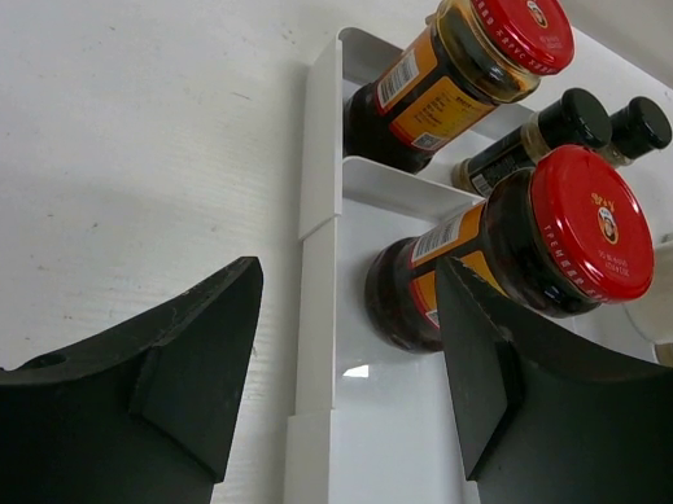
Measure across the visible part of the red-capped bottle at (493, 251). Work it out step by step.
Physical size ≈ 13.9 cm
Edge pixels: (366, 288), (641, 210)
Size in the image = √((641 - 366)² + (288 - 210)²) = 286 px
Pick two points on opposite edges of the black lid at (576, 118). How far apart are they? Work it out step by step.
Physical size ≈ 4.2 cm
Edge pixels: (538, 118), (608, 118)
Size in the image = 608 - 538 = 70 px
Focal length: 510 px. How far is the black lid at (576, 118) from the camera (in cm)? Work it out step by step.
Depth = focal length · physical size / size in the image = 510 · 4.2 / 70 = 30.6 cm
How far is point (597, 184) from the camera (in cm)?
20.4
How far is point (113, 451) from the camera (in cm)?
6.7
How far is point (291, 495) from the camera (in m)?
0.22
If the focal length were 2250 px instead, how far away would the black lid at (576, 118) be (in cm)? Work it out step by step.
Depth = focal length · physical size / size in the image = 2250 · 4.2 / 70 = 135.0 cm
